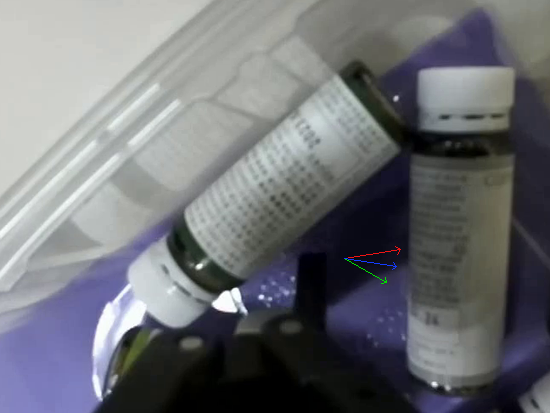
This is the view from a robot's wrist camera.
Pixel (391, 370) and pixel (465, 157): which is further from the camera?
pixel (391, 370)

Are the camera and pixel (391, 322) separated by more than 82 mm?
Yes

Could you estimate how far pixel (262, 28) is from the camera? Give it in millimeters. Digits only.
166

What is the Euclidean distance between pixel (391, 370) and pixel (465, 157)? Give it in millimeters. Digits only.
69

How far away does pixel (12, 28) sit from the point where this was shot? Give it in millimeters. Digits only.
178

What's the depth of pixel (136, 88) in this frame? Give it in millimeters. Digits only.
175

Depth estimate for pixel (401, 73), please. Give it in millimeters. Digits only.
162

